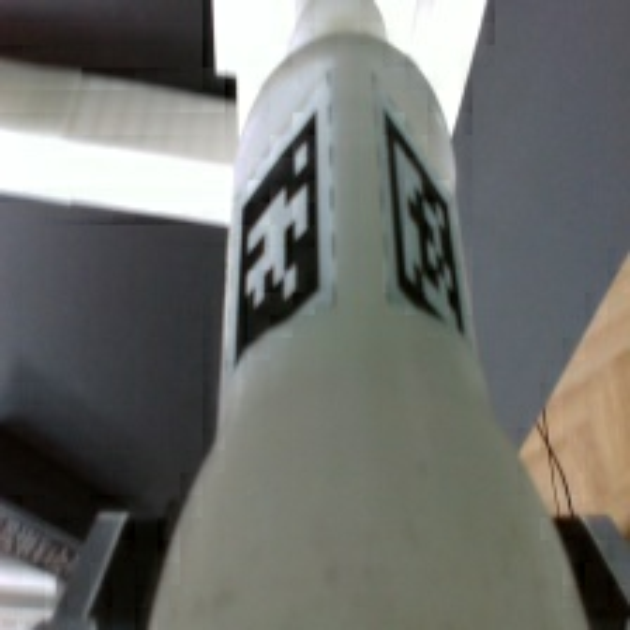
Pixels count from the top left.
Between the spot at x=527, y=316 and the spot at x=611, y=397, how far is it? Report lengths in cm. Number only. 156.5
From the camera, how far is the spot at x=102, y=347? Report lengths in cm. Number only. 30.0
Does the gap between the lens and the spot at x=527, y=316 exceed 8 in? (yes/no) Yes
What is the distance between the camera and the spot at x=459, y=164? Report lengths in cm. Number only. 24.5
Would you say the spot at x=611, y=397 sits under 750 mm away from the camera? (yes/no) No
